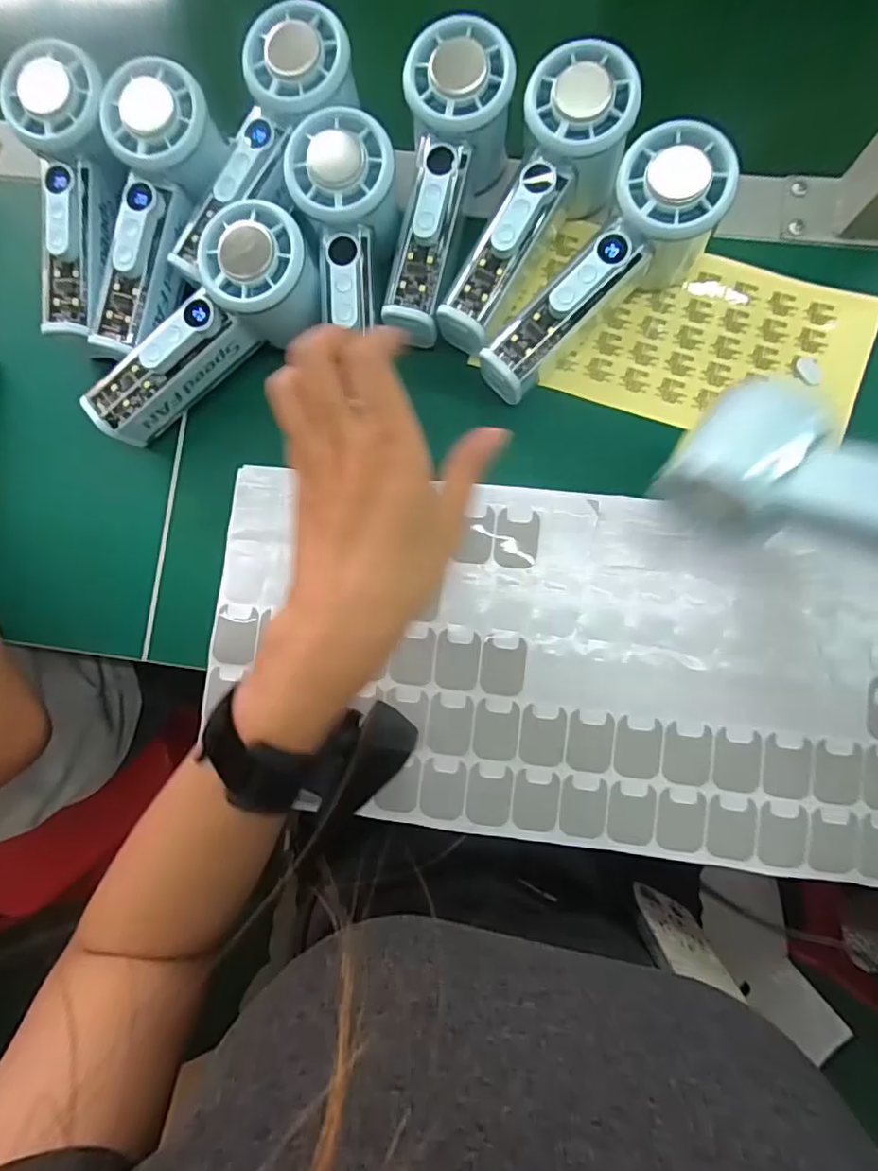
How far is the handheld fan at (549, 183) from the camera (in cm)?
30.9
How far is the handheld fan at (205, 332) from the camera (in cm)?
31.6
